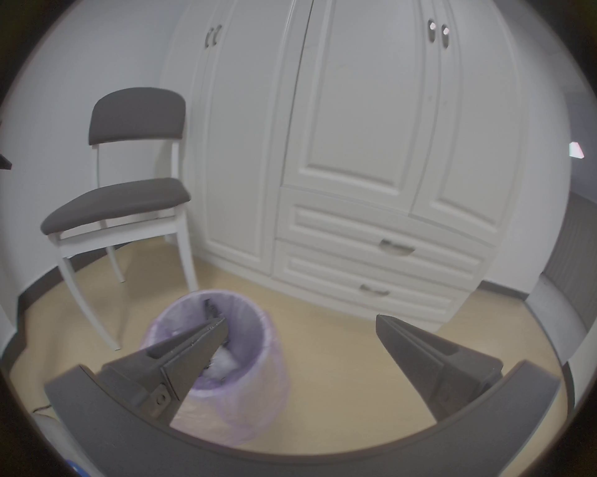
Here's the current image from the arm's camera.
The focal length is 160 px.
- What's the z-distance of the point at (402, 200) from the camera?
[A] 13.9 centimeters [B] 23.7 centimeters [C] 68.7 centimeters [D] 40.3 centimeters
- D
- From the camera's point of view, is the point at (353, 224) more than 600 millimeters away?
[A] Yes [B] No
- B
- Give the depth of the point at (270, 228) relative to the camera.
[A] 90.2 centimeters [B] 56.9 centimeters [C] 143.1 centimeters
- B
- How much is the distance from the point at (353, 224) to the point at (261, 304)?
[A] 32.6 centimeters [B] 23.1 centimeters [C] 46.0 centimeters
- C
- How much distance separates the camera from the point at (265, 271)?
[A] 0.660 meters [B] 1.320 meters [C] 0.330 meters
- A
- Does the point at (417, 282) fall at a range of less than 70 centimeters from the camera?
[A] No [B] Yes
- B
